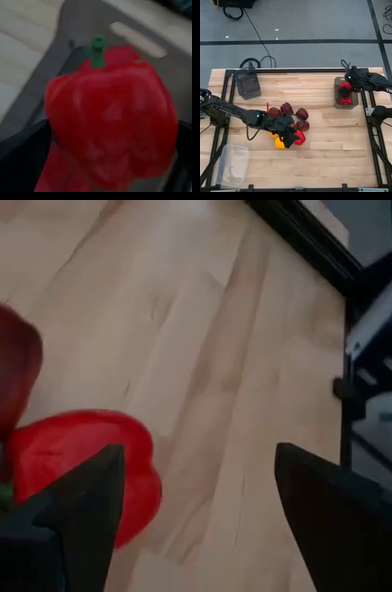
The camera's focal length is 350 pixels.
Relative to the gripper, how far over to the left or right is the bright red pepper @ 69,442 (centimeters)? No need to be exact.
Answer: left by 6 cm
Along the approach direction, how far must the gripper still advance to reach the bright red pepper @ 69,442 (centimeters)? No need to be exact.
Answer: 4 cm
